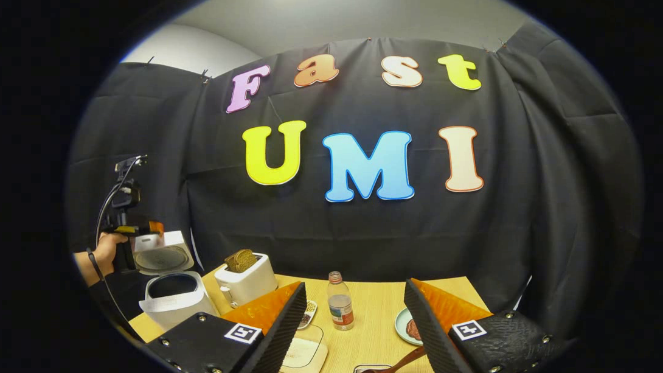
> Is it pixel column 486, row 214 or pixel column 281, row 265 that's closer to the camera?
pixel column 486, row 214
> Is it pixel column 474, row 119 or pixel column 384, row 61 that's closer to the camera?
pixel column 474, row 119
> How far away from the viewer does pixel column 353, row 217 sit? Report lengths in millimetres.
735
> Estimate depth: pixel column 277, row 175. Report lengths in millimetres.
807
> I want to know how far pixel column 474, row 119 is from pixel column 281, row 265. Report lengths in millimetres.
1126
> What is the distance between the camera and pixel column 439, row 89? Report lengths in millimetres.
673
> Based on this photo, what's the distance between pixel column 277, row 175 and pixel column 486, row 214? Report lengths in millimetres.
884
